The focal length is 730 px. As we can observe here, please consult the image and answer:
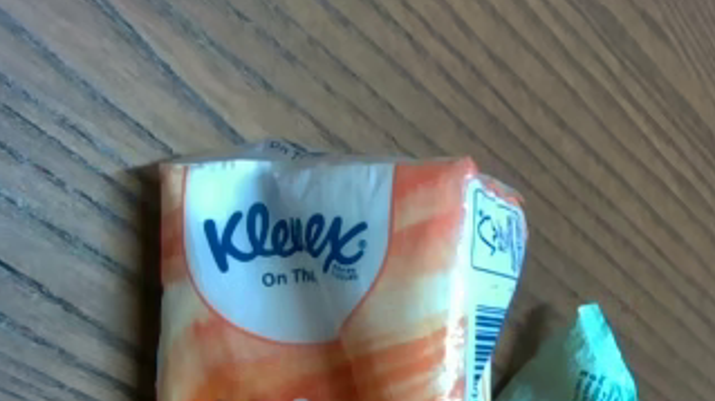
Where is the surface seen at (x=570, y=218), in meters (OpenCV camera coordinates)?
(0.059, 0.005, 0.198)

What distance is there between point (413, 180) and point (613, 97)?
144mm

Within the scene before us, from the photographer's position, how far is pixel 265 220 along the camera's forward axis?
102 millimetres

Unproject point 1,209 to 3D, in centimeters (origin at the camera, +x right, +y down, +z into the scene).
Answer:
(-5.1, 0.2, 10.9)

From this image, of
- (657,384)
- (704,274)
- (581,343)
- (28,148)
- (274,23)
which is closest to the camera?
(28,148)

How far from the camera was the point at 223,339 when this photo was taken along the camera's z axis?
10.3cm

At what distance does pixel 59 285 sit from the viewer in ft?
0.37

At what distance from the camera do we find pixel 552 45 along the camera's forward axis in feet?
0.65

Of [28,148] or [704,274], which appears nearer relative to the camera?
[28,148]

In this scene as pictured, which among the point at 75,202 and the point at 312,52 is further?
the point at 312,52

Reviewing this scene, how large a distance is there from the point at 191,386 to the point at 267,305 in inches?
0.66

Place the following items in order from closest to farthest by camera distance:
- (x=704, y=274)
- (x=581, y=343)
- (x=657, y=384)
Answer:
(x=581, y=343), (x=657, y=384), (x=704, y=274)

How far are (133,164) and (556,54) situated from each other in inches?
4.84

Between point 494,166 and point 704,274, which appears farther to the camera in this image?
point 704,274

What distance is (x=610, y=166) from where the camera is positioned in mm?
212

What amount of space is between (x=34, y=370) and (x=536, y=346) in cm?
12.2

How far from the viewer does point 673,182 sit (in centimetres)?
23.7

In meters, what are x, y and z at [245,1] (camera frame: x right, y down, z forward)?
(-0.020, -0.036, 0.137)

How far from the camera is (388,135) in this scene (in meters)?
0.16

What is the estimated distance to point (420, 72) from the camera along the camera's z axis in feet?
0.54

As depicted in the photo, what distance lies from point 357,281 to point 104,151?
0.166ft

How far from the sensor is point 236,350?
10.2cm

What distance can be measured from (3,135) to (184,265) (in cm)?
3.2
